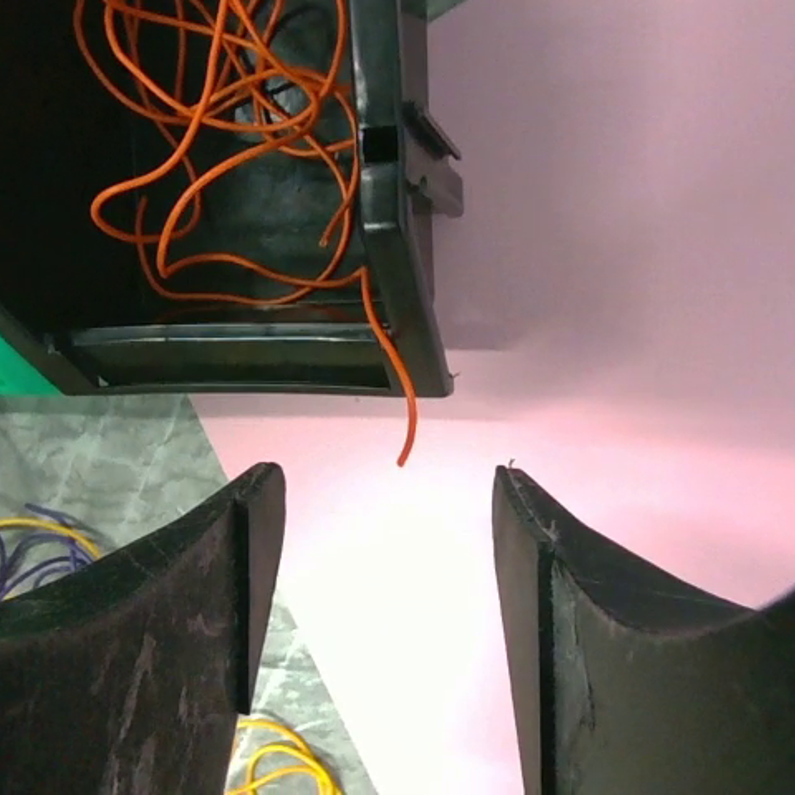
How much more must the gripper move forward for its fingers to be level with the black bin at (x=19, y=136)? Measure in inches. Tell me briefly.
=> Estimated 4 inches.
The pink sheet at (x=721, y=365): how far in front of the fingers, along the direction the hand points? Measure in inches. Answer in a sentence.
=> That'd be 2 inches.
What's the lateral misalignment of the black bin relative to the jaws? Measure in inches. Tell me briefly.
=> Around 4 inches left.
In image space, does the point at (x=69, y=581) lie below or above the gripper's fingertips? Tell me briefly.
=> The point at (x=69, y=581) appears below the gripper's fingertips in the photo.
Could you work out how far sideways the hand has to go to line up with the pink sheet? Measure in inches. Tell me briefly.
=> 4 inches right, more or less.
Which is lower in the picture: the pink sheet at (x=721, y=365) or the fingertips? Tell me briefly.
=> The fingertips are lower in the picture.
